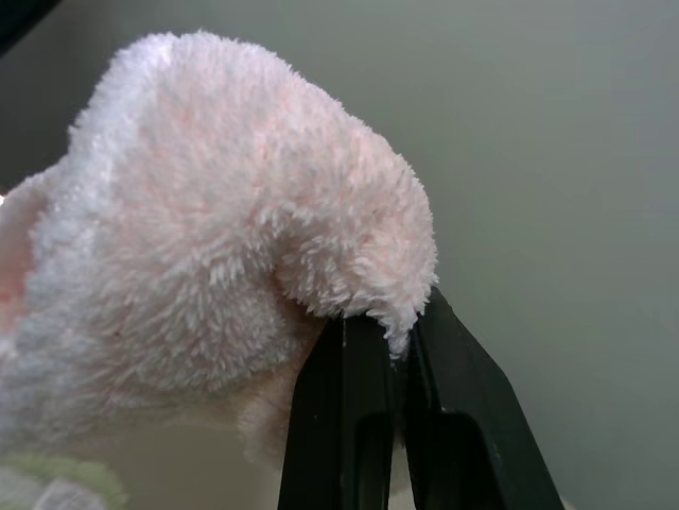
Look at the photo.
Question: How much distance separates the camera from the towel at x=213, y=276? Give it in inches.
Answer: About 2.6 in.

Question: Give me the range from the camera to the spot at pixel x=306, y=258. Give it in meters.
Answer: About 0.072 m.

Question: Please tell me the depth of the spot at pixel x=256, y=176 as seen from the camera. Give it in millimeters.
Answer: About 65 mm.

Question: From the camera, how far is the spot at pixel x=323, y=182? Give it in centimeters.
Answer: About 6.9 cm.

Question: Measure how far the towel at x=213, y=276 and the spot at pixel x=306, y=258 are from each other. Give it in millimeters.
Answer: About 16 mm.

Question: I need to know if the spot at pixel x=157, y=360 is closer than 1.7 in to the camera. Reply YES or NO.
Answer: NO.

